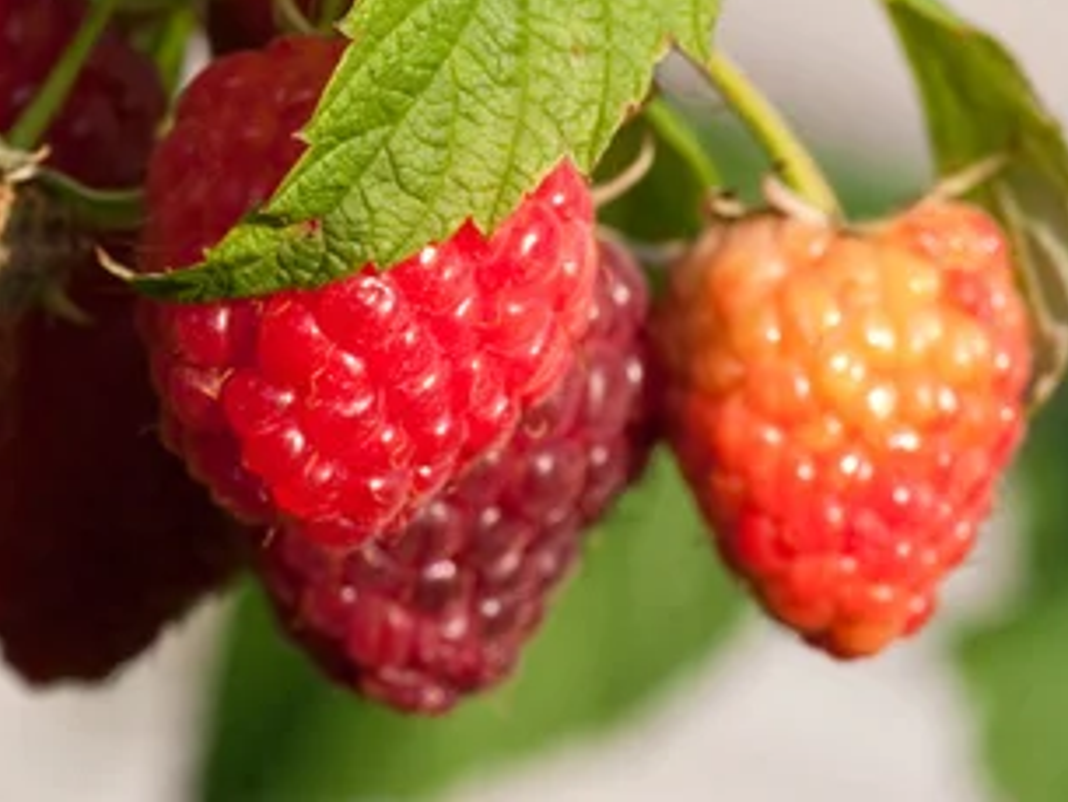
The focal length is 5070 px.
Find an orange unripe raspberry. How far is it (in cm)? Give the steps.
Pixel: (845, 408)
Opposite edges: (838, 656), (852, 229)
Size in pixels = sqrt((852 - 838)^2 + (656 - 229)^2) = 427 px
True size ≈ 2.0 cm
Depth = focal length * true size / size in pixels = 5070 * 2.0 / 427 = 23.7 cm
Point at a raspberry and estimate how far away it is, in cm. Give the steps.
Pixel: (348, 341)
Opposite edges: (155, 152), (488, 450)
Size in pixels = sqrt((488 - 155)^2 + (450 - 152)^2) = 447 px
True size ≈ 1.9 cm
Depth = focal length * true size / size in pixels = 5070 * 1.9 / 447 = 21.6 cm
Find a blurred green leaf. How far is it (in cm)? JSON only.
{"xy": [961, 96], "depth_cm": 24.2}
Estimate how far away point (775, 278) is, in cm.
23.7
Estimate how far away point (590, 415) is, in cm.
23.8
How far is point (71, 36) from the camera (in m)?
0.231
